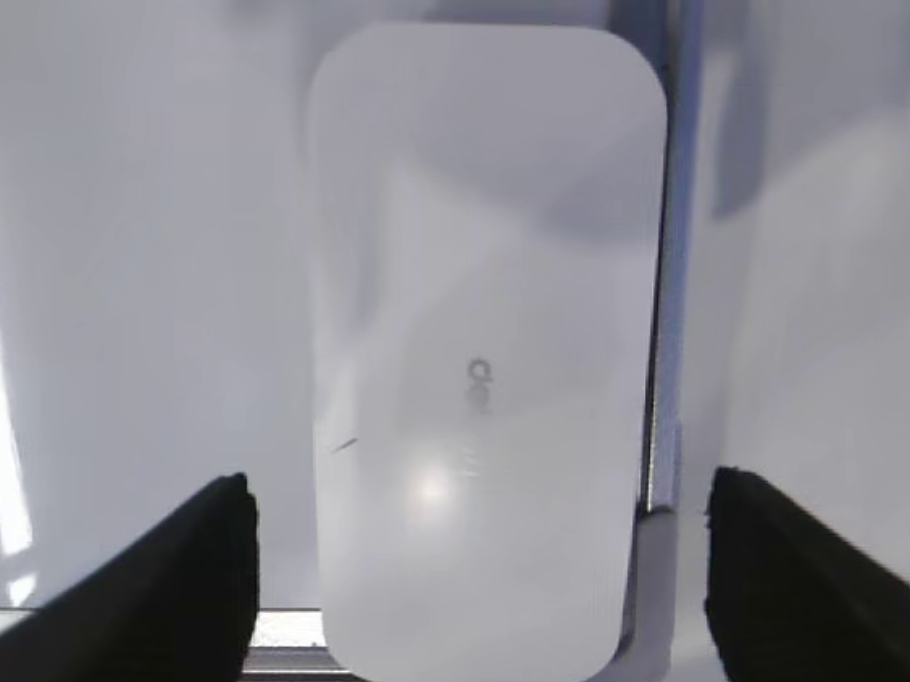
Give the lateral move that would center the gripper on the grey frame rail. Answer: right by 4.3 cm
How far forward of the tool tip is the grey frame rail, along the tool axis? Answer: 6.3 cm
Robot self-check: advance 5.9 cm in gripper direction; still short of the eraser? Write 1 for yes and 0 for no. Answer: 0
Please give the horizontal and the vertical move that line up the jaws with the eraser. Answer: right by 0.1 cm / up by 1.8 cm
Which direction along the image's vertical axis must the gripper shift to point at the grey frame rail? Answer: up
